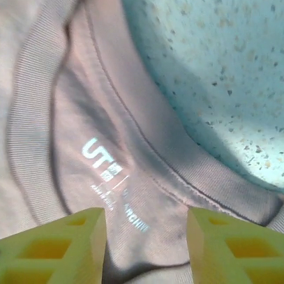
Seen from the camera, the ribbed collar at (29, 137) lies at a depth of 5.9in.
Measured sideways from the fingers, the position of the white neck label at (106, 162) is 0.8in left.
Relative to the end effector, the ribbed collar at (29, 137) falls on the left.
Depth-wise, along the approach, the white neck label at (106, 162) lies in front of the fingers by 2.1in.
